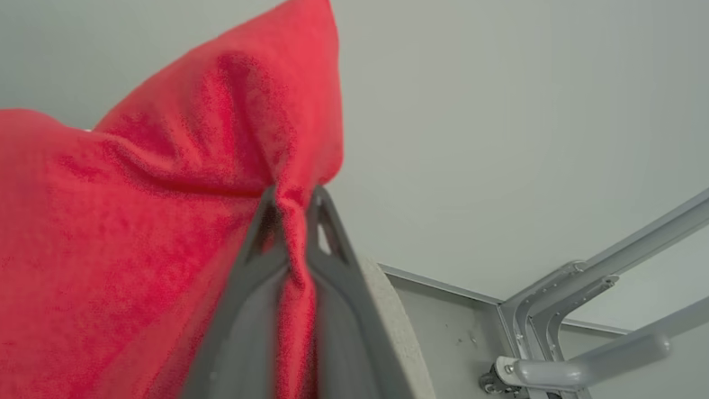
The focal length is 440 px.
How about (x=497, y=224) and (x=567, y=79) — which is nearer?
(x=567, y=79)

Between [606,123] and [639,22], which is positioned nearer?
[639,22]

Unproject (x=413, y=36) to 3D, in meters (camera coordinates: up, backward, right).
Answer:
(0.184, -0.497, 0.066)

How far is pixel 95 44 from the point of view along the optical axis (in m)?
0.428

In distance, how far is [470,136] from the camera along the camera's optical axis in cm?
63.5

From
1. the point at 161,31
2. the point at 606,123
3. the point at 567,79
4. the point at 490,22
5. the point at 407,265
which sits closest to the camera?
the point at 161,31

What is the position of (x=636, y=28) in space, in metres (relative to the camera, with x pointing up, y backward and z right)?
(0.200, -0.532, 0.328)

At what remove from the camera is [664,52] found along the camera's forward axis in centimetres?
56.9

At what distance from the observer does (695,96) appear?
2.120ft

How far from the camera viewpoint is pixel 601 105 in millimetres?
630

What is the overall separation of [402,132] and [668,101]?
1.232ft

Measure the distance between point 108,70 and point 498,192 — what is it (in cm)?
59.6

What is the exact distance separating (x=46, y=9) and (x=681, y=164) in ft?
3.068

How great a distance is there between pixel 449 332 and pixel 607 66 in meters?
0.546

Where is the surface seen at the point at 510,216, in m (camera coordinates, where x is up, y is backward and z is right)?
(-0.028, -0.806, 0.270)

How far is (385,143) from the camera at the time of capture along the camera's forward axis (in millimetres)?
617

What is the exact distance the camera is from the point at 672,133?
70.7 cm

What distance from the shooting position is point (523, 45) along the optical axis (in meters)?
0.529

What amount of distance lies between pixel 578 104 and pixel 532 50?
13.2 cm

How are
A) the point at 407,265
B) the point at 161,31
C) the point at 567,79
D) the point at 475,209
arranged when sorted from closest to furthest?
the point at 161,31 < the point at 567,79 < the point at 475,209 < the point at 407,265

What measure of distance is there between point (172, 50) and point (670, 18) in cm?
56.9

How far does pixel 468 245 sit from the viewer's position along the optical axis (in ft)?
2.815
